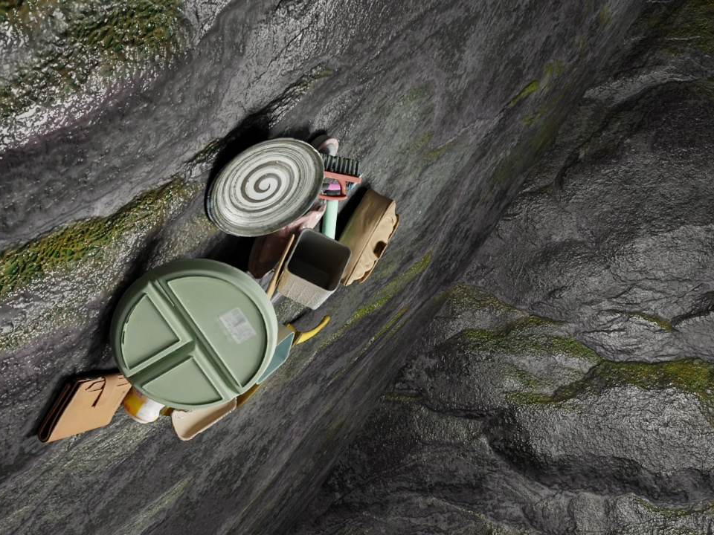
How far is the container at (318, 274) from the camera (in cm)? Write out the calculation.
Opposite edges: (328, 237), (296, 302)
Physical size ≈ 12.2 cm
Apparent size = √((328 - 296)² + (302 - 237)²) = 72 px
Focal length ≈ 680 px
Distance from the camera = focal length × physical size / apparent size = 680 × 12.2 / 72 = 115.2 cm
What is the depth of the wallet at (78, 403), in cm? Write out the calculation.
Opposite edges: (39, 439), (130, 384)
Physical size ≈ 15.1 cm
Apparent size = √((130 - 39)² + (439 - 384)²) = 106 px
Distance from the camera = focal length × physical size / apparent size = 680 × 15.1 / 106 = 96.9 cm
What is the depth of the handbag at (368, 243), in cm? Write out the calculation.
Opposite edges: (389, 198), (342, 285)
Physical size ≈ 20.8 cm
Apparent size = √((389 - 342)² + (285 - 198)²) = 99 px
Distance from the camera = focal length × physical size / apparent size = 680 × 20.8 / 99 = 142.9 cm
